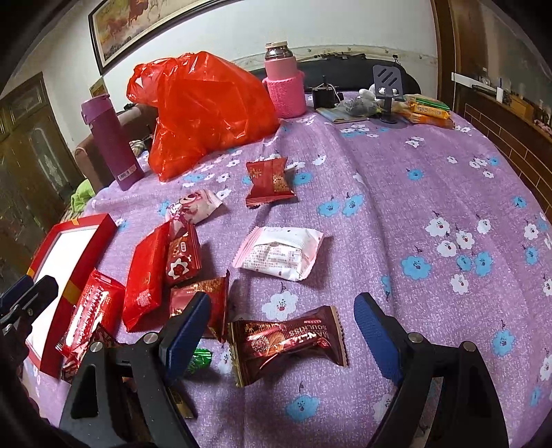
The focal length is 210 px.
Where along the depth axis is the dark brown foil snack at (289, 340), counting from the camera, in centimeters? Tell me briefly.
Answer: The camera is separated from the dark brown foil snack at (289, 340) by 11 centimeters.
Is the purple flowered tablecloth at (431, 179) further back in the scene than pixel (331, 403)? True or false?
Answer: True.
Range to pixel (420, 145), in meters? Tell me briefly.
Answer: Measured from the camera, pixel (420, 145) is 0.26 meters away.
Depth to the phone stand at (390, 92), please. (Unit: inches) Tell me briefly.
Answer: From where the picture was taken, the phone stand at (390, 92) is about 12 inches away.
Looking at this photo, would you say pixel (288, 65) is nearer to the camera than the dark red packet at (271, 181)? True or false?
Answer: False.
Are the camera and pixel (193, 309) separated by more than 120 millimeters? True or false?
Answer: False.
